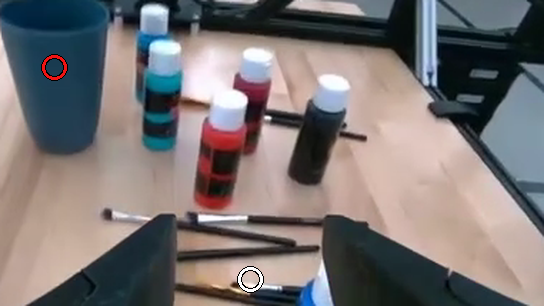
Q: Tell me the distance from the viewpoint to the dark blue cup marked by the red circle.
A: 32.8 centimeters
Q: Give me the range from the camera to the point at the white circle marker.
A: 33.0 centimeters
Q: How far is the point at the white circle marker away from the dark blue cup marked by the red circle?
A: 21.2 centimeters
